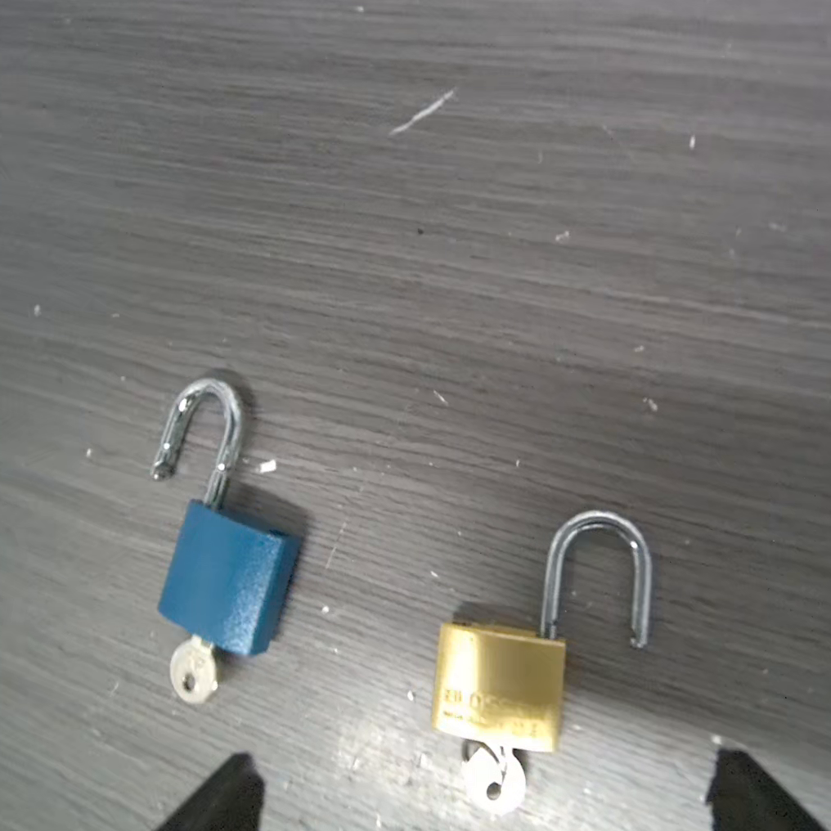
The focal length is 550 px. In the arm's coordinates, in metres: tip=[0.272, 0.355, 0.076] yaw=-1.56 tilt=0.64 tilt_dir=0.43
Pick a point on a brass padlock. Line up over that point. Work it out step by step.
Brass padlock: pixel (500, 667)
Going straight down, the gripper lands at: (541, 695)
Gap right in the image ≈ -0.011 m
Gap up in the image ≈ 0.006 m
Image right, in the arm's axes = (cos(yaw), sin(yaw)) = (cos(-1.56), sin(-1.56)) = (0.011, -1.000)
Image up, in the arm's axes = (-sin(yaw), cos(yaw)) = (1.000, 0.011)
Move = gap right × image right + gap up × image up = -0.011 × (0.011, -1.000) + 0.006 × (1.000, 0.011) = (0.006, 0.011) m
New position = tip + move = (0.272, 0.355) + (0.006, 0.011) = (0.278, 0.366) m
Distance to move = √(0.006² + 0.011²) = 0.013 m
Lined up already (within 0.02 m)? 0.013 < 0.02, so yes
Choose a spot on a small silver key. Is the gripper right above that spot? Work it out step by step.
Small silver key: pixel (195, 671)
Going straight down, the gripper lands at: (541, 695)
Gap right in the image ≈ -0.107 m
Gap up in the image ≈ 0.001 m
Image right, in the arm's axes = (cos(yaw), sin(yaw)) = (cos(-1.56), sin(-1.56)) = (0.011, -1.000)
Image up, in the arm's axes = (-sin(yaw), cos(yaw)) = (1.000, 0.011)
Move = gap right × image right + gap up × image up = -0.107 × (0.011, -1.000) + 0.001 × (1.000, 0.011) = (0.000, 0.107) m
New position = tip + move = (0.272, 0.355) + (0.000, 0.107) = (0.272, 0.462) m
Distance to move = √(0.000² + 0.107²) = 0.107 m
Lined up (within 0.02 m)? 0.107 ≥ 0.02, so no
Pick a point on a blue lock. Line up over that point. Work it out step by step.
Blue lock: pixel (233, 561)
Going straight down, the gripper lands at: (541, 695)
Gap right in the image ≈ -0.090 m
Gap up in the image ≈ 0.032 m
Image right, in the arm's axes = (cos(yaw), sin(yaw)) = (cos(-1.56), sin(-1.56)) = (0.011, -1.000)
Image up, in the arm's axes = (-sin(yaw), cos(yaw)) = (1.000, 0.011)
Move = gap right × image right + gap up × image up = -0.090 × (0.011, -1.000) + 0.032 × (1.000, 0.011) = (0.031, 0.090) m
New position = tip + move = (0.272, 0.355) + (0.031, 0.090) = (0.303, 0.445) m
Distance to move = √(0.031² + 0.090²) = 0.095 m
Lined up already (within 0.02 m)? 0.095 ≥ 0.02, so no
